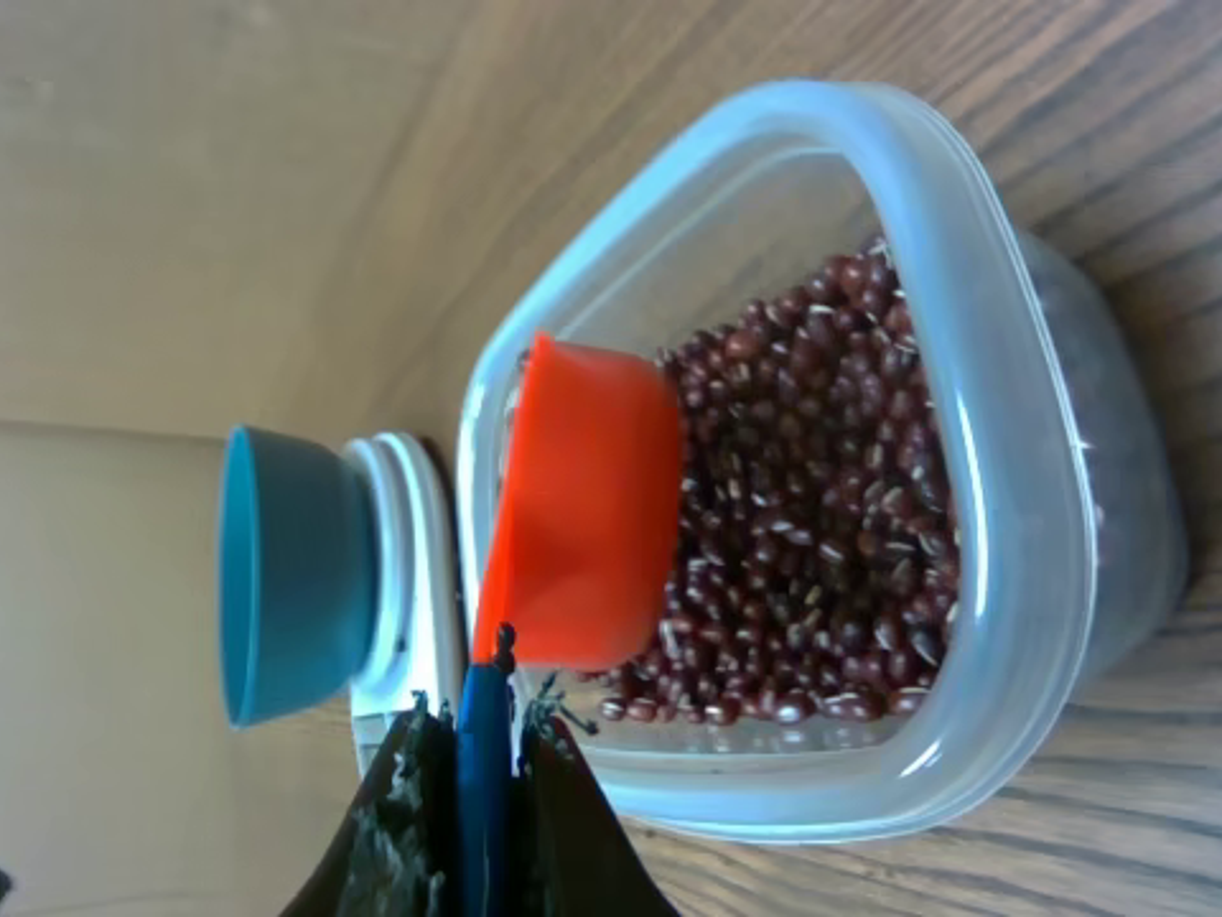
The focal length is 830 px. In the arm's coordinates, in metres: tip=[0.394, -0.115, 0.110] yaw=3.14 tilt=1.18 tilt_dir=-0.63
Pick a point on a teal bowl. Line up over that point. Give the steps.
Teal bowl: at (296, 510)
Where the gripper would land: (1104, 692)
Gap right in the image ≈ -0.320 m
Gap up in the image ≈ 0.051 m
Image right, in the arm's axes = (cos(yaw), sin(yaw)) = (cos(3.14), sin(3.14)) = (-1.000, 0.002)
Image up, in the arm's axes = (-sin(yaw), cos(yaw)) = (-0.002, -1.000)
Move = gap right × image right + gap up × image up = -0.320 × (-1.000, 0.002) + 0.051 × (-0.002, -1.000) = (0.320, -0.052) m
Target = tip + move = (0.394, -0.115) + (0.320, -0.052) = (0.714, -0.167) m
Length of the move = √(0.320² + (-0.052)²) = 0.324 m
Already lined up (within 0.02 m)? 0.324 ≥ 0.02, so no
